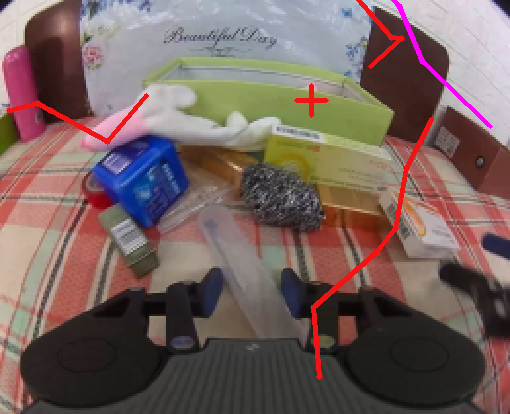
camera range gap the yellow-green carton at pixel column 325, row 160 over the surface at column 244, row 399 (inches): 6.1
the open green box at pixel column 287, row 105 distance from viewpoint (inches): 8.5
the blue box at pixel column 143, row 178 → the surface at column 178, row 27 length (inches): 10.9
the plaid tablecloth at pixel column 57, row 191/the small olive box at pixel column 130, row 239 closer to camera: small olive box
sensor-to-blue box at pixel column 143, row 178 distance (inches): 6.0
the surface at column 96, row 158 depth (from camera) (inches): 9.4
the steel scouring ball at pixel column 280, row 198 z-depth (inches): 6.9
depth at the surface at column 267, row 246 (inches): 7.2
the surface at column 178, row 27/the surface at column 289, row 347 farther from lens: surface at column 178, row 27
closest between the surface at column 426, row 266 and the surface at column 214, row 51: surface at column 426, row 266
